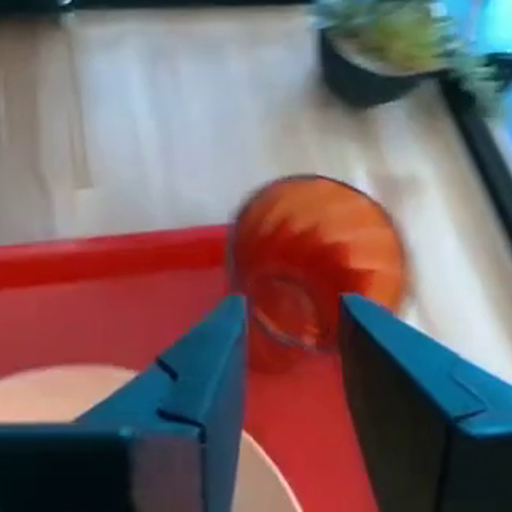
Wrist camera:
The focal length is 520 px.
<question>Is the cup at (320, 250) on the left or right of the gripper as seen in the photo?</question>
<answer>To grasp the cup at (320, 250), the jaws have to slide right.</answer>
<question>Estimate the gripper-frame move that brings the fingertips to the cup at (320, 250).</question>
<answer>Using the gripper's own axes, the move from the fingertips to the cup at (320, 250) is 2.6 centimeters right, 4.4 centimeters down and 13.9 centimeters forward.</answer>
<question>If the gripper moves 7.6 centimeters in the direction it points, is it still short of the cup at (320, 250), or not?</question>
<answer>Yes</answer>
